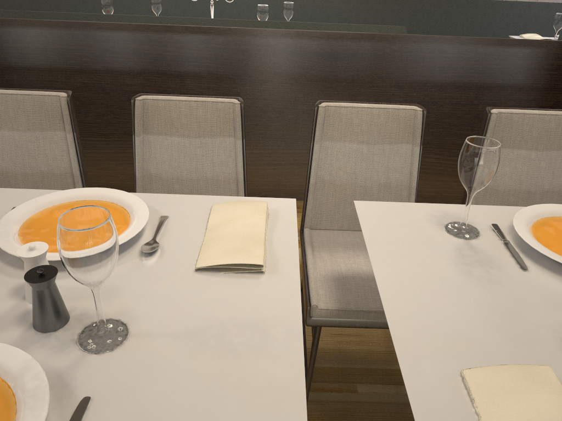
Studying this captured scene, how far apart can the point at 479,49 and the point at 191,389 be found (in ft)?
7.78

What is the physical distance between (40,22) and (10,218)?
1.77 meters

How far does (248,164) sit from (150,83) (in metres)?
0.70

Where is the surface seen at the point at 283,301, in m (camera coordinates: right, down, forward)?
(0.00, 0.21, 0.91)

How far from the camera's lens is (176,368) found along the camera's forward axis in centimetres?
76

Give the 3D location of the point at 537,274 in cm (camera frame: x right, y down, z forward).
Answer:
(54, 18, 102)

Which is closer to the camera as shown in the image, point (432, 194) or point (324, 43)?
point (324, 43)

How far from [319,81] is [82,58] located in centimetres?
126

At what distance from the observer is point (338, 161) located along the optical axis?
5.40ft

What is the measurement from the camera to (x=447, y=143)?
2.75m

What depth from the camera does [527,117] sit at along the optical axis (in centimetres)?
160

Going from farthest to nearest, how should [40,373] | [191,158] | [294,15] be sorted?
[294,15], [191,158], [40,373]

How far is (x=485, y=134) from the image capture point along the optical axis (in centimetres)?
161

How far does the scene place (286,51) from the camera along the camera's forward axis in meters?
2.53

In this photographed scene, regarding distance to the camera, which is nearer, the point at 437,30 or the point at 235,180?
the point at 235,180

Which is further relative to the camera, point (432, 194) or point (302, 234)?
point (432, 194)

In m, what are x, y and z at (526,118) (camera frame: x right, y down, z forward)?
(0.81, -0.24, 1.60)

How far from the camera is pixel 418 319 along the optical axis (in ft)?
2.90

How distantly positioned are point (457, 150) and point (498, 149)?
1.81 metres

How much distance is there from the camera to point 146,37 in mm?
2499

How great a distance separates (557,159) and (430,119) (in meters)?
1.09

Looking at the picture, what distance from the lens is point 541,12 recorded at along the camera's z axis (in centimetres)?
450

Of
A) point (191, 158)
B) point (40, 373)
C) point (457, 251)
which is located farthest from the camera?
point (191, 158)
